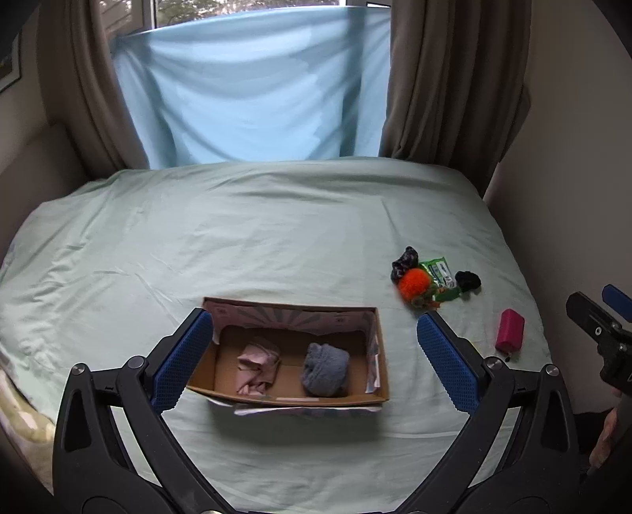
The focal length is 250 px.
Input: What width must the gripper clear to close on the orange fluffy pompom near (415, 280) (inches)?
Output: 2.9
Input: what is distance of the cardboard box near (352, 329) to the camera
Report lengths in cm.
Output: 42.2
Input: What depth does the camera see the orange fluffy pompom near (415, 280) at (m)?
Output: 0.480
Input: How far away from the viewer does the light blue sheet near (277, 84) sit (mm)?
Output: 732
